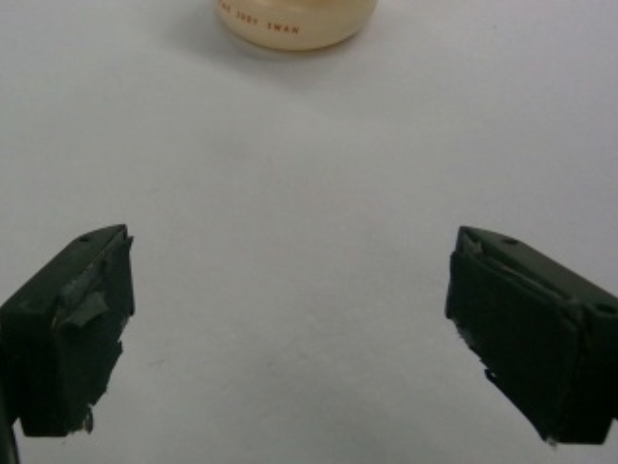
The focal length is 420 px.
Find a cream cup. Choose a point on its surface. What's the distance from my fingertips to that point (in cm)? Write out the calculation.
Where the fingertips would meet: pixel (283, 256), depth ~ 11.2 cm
Cream cup: pixel (296, 24), depth ~ 22.7 cm
Forward = object depth - fingertip depth = 22.7 - 11.2 = 11.5 cm
Right of the fingertips ~ 1.6 cm
Down from the fingertips ~ -11.9 cm
Distance = sqrt(forward**2 + right**2 + down**2) = sqrt(11.5**2 + 1.6**2 + (-11.9)**2) = 16.6 cm
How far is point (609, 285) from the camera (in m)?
0.171
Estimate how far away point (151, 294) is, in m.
0.173
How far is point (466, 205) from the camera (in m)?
0.192
